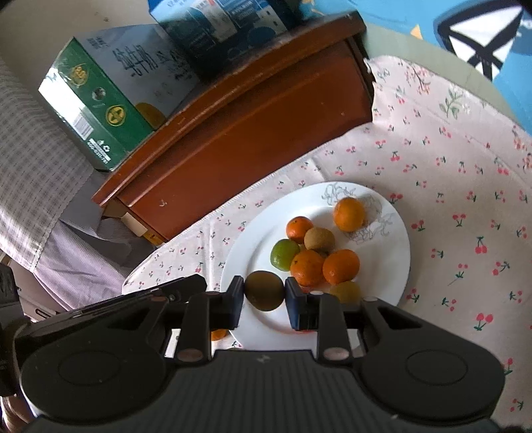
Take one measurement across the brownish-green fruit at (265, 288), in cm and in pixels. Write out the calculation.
Real span ≈ 2.4 cm
Endpoints: (265, 270), (265, 311)
Apparent span = 311 − 270 = 41 px
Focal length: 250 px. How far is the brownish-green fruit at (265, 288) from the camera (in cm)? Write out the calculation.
Depth = focal length × real span / apparent span = 250 × 2.4 / 41 = 14.6 cm
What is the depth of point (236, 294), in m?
0.114
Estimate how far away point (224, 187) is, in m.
0.387
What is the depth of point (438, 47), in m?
0.130
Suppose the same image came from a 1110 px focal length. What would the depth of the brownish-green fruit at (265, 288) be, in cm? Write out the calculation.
Depth = focal length × real span / apparent span = 1110 × 2.4 / 41 = 65.0 cm
